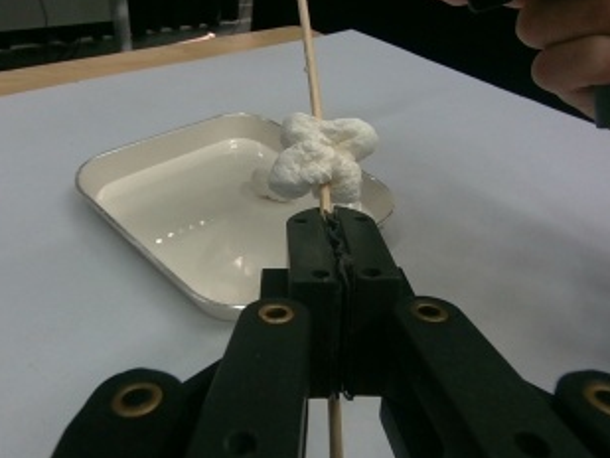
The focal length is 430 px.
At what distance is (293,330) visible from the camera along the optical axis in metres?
0.066

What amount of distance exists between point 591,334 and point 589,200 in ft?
0.504

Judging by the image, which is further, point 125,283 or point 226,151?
point 226,151

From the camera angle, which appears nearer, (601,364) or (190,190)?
(601,364)

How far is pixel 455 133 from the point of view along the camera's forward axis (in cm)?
40.3

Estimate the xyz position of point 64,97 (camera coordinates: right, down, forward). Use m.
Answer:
(-0.198, -0.108, 0.342)

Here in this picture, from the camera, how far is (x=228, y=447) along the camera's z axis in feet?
0.151

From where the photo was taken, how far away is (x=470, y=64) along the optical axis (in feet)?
2.561

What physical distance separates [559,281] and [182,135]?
10.26 inches

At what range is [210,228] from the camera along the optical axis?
24.9 cm

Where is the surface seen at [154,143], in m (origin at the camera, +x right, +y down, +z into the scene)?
(-0.100, -0.057, 0.282)

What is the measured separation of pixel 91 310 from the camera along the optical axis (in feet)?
0.638

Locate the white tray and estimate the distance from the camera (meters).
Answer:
(135, 151), 0.272 meters

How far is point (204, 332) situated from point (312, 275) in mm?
132

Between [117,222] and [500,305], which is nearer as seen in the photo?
[117,222]

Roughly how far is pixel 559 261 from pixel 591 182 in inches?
5.27

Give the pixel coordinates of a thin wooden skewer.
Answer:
(310, 62)

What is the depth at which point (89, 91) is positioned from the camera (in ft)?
1.171

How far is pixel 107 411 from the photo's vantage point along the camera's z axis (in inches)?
2.06
